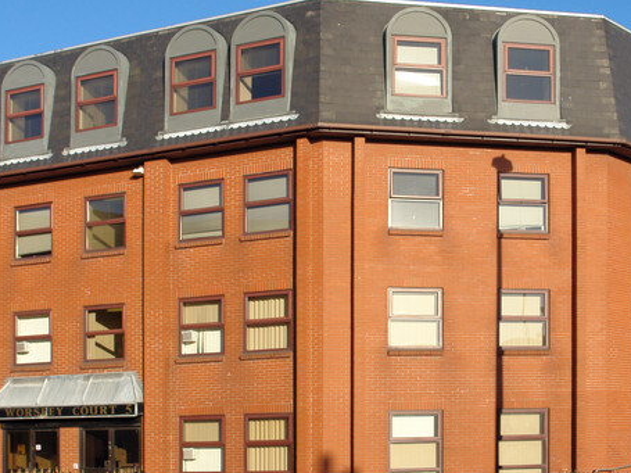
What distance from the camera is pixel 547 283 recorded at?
28362 mm

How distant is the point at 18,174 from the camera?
32.3 m

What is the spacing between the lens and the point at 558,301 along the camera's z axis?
93.0 feet

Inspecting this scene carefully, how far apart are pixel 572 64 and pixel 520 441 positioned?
31.1ft

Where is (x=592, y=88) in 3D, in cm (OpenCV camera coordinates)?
(693, -371, 2883)

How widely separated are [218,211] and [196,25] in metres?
4.83

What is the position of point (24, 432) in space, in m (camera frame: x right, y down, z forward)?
(-7.92, 5.33, 32.28)

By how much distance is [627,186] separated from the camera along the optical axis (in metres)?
29.7

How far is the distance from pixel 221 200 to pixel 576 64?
9585mm

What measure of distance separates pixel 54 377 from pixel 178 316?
13.9 ft

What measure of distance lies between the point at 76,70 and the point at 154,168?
396 centimetres

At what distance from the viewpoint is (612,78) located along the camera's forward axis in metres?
29.0

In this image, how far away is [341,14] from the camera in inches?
1130

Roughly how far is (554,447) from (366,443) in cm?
462

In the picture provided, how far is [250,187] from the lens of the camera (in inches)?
1155

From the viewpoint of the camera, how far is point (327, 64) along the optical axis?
28115 millimetres

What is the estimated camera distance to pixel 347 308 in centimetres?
2771

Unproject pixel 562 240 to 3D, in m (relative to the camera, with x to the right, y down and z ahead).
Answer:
(6.11, 0.10, 28.54)
